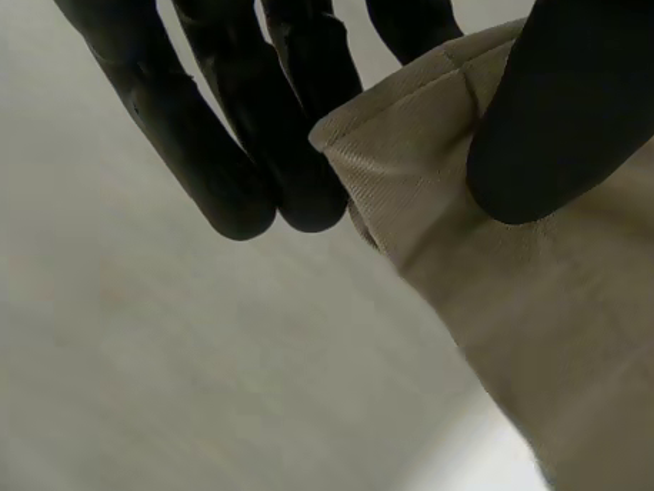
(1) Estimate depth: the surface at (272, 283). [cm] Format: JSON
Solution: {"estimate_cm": 62.0}
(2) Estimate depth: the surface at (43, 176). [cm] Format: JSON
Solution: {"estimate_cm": 59.6}
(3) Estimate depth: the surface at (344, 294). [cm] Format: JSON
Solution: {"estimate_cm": 62.9}
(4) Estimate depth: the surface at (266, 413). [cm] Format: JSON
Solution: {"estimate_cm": 61.3}
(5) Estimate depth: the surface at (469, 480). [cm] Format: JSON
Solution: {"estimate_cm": 62.4}
